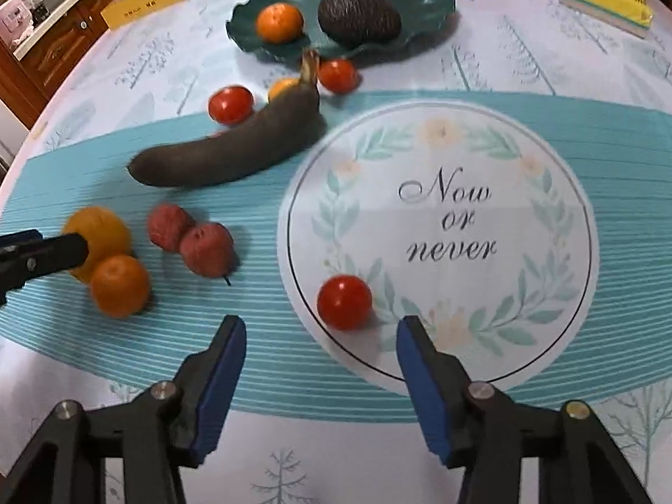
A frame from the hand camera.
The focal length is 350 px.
> In a swap of the red tomato near [346, 298] and the small orange fruit near [119, 286], is the red tomato near [346, 298]'s trip across the image toward the right or left?
left
> One statement says the small orange fruit near [119, 286] is right of the image centre; another says it is left. Which should be rejected, the second or the first?
the first
